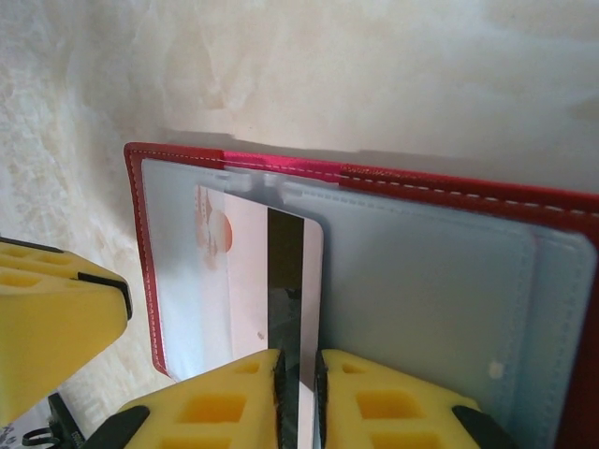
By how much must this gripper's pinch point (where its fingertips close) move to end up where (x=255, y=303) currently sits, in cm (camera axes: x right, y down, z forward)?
(-1.3, -1.4, 1.0)

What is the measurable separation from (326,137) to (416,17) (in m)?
0.031

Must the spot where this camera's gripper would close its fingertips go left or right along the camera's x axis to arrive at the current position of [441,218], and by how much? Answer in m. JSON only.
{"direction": "right", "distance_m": 0.024}

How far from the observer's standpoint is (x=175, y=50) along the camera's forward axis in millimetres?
122

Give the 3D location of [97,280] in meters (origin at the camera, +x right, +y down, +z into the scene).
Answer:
(-0.068, 0.017, 0.123)

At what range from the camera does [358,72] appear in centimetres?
7.8

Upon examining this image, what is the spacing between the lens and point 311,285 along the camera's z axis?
0.086 metres

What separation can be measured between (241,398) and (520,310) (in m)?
0.051

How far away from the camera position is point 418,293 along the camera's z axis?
69 mm

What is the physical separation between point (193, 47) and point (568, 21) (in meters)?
0.099

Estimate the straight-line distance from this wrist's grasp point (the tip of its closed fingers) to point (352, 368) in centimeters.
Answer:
1.8

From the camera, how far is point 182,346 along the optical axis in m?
0.146

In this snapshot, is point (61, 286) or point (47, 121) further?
point (47, 121)

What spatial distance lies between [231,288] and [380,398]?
0.056 meters

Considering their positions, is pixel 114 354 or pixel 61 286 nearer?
pixel 61 286

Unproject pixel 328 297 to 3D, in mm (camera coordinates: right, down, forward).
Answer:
(7, 16, 85)

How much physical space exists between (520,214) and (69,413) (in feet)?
1.634

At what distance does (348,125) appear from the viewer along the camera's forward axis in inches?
3.24

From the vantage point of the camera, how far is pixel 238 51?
0.333ft

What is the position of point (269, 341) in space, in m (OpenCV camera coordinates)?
(-0.009, 0.032, 0.103)

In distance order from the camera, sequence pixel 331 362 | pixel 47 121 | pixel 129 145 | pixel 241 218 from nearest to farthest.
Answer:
pixel 331 362, pixel 241 218, pixel 129 145, pixel 47 121

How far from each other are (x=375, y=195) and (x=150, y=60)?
4.23 inches

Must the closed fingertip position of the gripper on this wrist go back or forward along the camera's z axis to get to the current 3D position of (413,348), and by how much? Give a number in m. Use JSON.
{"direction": "back", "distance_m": 0.021}

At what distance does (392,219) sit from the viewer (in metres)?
0.071

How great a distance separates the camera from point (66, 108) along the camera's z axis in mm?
206

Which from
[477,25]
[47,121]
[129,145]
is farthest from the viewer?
[47,121]

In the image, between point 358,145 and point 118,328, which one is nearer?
point 358,145
